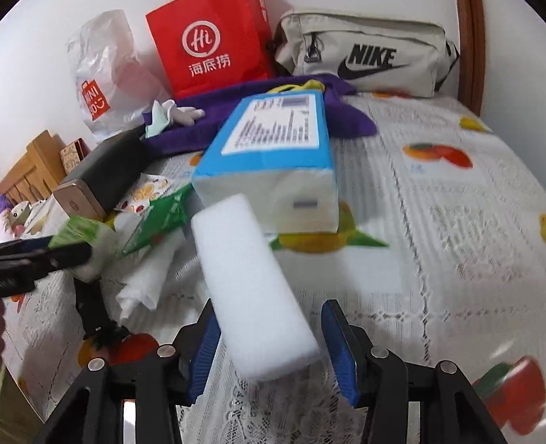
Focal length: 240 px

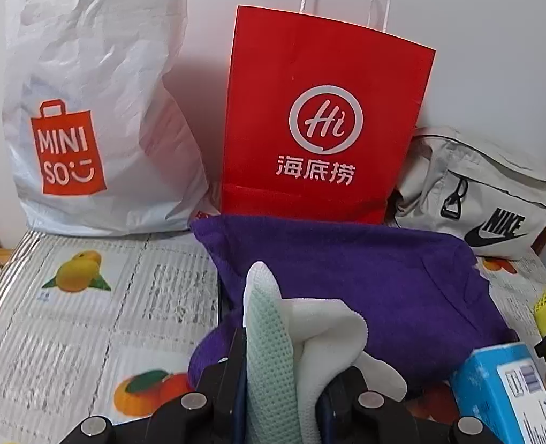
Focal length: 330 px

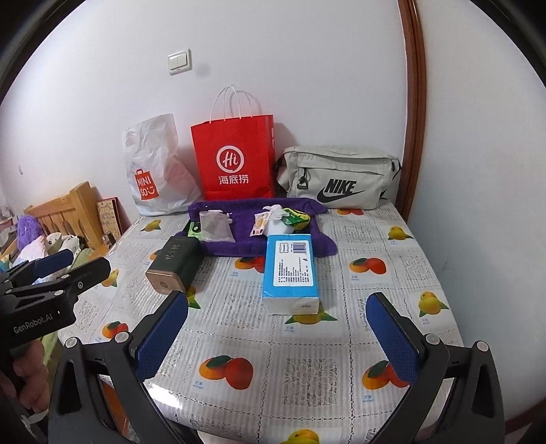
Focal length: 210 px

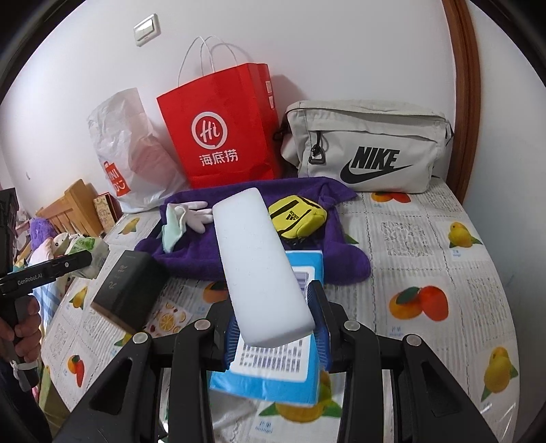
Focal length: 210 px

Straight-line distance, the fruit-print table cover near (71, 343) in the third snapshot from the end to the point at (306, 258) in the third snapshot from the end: 28.1 cm.
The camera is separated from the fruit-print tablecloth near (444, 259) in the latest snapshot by 24.0 cm.
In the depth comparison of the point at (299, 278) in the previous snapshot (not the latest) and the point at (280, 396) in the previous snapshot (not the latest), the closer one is the point at (280, 396) in the previous snapshot (not the latest).
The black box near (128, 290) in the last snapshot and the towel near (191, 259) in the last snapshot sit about 10.7 cm from each other.
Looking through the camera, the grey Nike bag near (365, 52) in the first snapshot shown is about 33.9 cm away.
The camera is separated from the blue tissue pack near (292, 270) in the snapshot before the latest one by 35.1 cm.
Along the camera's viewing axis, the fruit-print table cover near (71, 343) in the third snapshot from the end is 25.5 cm out.
